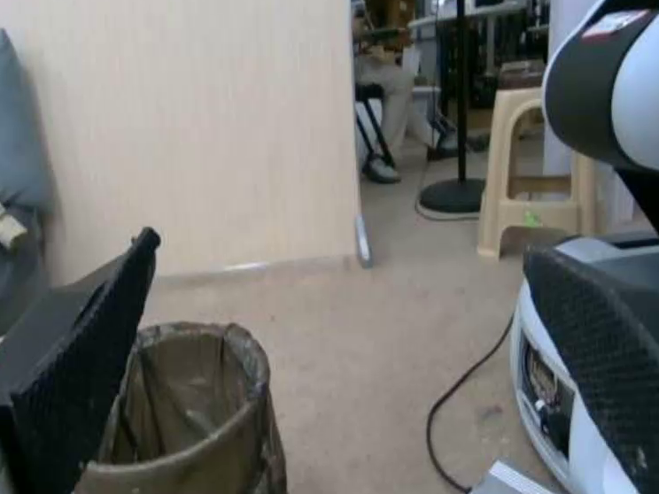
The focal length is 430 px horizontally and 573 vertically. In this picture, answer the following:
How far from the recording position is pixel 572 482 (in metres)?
0.618

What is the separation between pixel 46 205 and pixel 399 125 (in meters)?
1.804

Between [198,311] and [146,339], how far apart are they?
744mm

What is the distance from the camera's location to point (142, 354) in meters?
0.615

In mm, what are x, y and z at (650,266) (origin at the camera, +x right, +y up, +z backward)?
(524, -24, -725)

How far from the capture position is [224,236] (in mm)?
1585

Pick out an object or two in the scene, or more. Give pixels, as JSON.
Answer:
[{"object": "trash can", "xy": [189, 440]}]

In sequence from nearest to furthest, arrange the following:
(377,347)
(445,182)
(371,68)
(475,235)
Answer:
1. (377,347)
2. (475,235)
3. (445,182)
4. (371,68)

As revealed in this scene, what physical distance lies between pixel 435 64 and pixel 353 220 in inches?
112.34

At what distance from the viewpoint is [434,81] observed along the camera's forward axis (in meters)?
4.083

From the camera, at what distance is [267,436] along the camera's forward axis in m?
0.511

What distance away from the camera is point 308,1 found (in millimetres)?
1445

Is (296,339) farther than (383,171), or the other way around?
(383,171)

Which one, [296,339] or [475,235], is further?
[475,235]

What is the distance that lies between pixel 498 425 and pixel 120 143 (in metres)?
1.362

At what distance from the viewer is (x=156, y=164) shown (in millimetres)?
1520

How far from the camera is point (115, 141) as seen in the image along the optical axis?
4.911 feet

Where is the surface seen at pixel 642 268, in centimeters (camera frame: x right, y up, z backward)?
(51.1, -2.7, -72.4)
